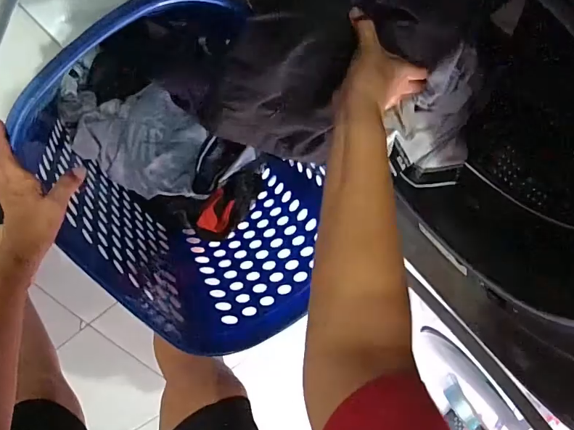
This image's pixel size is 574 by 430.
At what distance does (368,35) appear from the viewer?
1.287 ft

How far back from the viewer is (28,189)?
0.35 m

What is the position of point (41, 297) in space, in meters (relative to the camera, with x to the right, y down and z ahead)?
(-0.557, 0.194, 0.905)

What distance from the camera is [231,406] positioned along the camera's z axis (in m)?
0.56

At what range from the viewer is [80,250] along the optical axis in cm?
46.9

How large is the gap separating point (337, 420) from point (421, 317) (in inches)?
29.19

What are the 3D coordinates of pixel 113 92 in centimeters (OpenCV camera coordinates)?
(-26.9, -20.0, 65.7)

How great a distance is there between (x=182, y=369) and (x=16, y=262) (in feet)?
1.12

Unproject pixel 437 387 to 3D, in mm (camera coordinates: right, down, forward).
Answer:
(377, 396, 971)

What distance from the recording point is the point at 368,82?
1.227 feet

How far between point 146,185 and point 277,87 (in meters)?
0.36

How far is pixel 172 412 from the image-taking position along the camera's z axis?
0.55 metres

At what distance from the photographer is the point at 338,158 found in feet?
1.20

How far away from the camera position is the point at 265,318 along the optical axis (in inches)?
24.78

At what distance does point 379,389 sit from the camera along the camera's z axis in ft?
0.87
